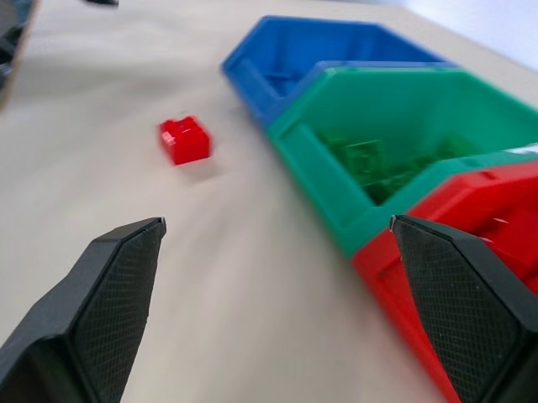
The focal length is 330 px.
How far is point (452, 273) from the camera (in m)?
0.073
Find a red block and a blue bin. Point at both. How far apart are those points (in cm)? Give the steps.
Red block: pixel (186, 140), depth ≈ 25.0 cm
Blue bin: pixel (284, 54), depth ≈ 32.7 cm
Difference in the image plane ≈ 12.7 cm
Depth difference = 32.7 - 25.0 = 7.7 cm
Straight-line distance = √(difference in the image plane² + depth difference²) = √(12.7² + 7.7²) = 14.9 cm
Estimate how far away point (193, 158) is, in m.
0.264
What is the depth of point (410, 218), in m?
0.096
